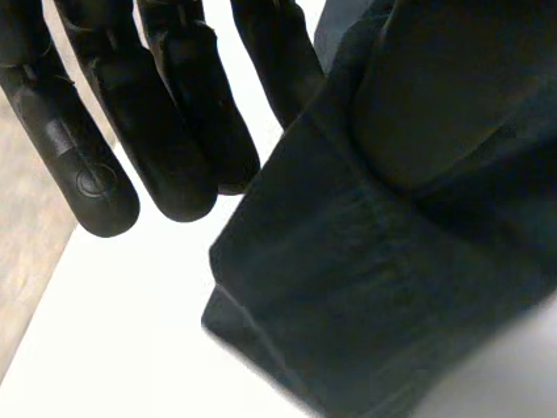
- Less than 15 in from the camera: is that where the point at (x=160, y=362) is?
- Yes.
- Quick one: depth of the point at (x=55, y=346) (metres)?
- 0.429 m.
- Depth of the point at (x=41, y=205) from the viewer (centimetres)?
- 52.4 cm.
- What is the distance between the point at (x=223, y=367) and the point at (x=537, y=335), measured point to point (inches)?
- 5.9 in.
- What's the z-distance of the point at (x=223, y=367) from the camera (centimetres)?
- 25.7 cm.
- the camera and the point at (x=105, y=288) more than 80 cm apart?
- No.
